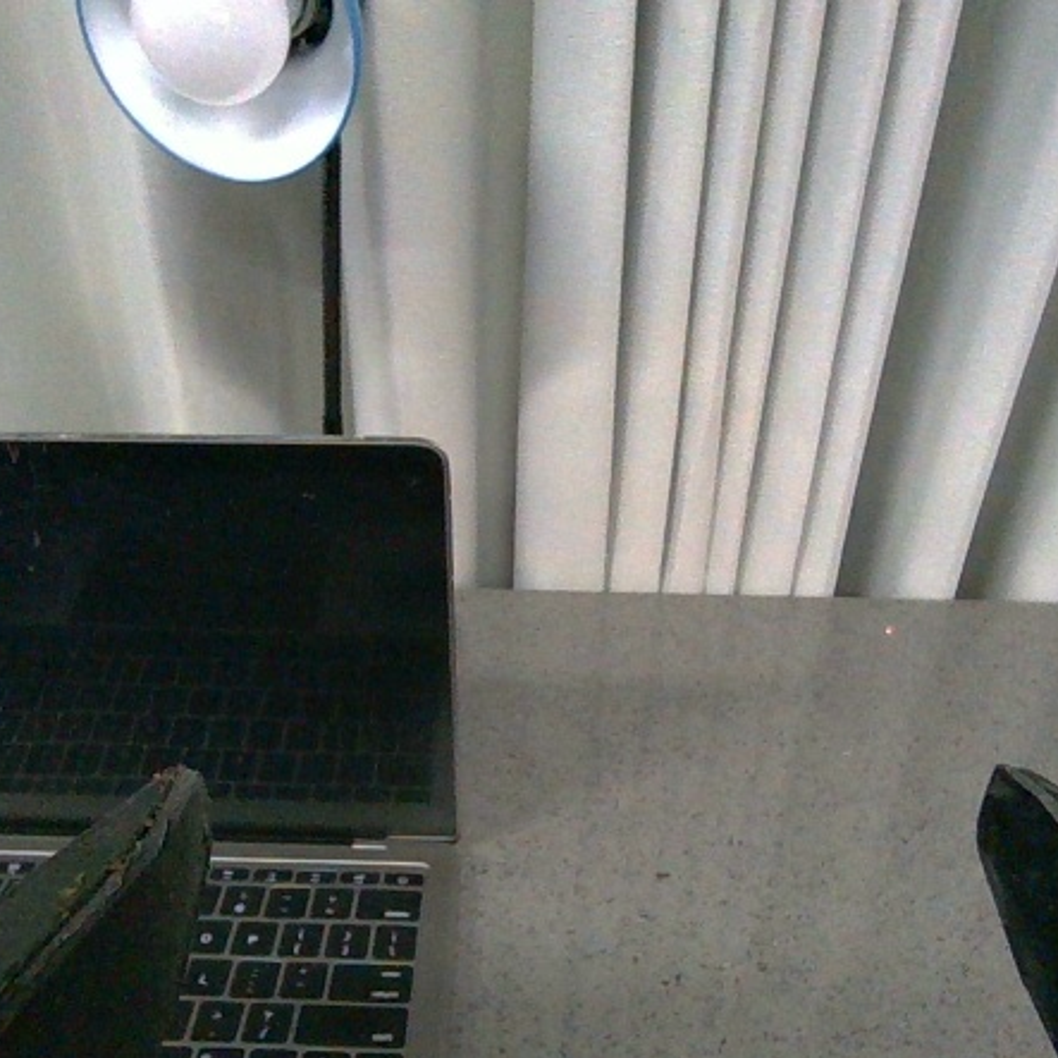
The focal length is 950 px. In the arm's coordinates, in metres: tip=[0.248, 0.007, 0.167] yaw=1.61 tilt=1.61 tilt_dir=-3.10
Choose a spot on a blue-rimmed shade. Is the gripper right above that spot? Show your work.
Blue-rimmed shade: at (240, 142)
Where the gripper would land: below the image
Offset right in the image: about -0.117 m
Offset up in the image: about 0.360 m
Image right, in the arm's axes = (cos(yaw), sin(yaw)) = (cos(1.61), sin(1.61)) = (-0.039, 0.999)
Image up, in the arm's axes = (-sin(yaw), cos(yaw)) = (-0.999, -0.039)
Move = offset right * image right + offset up * image up = -0.117 * (-0.039, 0.999) + 0.360 * (-0.999, -0.039) = (-0.355, -0.131) m
New position = tip + move = (0.248, 0.007) + (-0.355, -0.131) = (-0.107, -0.124) m
Length of the move = sqrt((-0.355)^2 + (-0.131)^2) = 0.378 m
Lined up (within 0.02 m)? 0.378 >= 0.02, so no
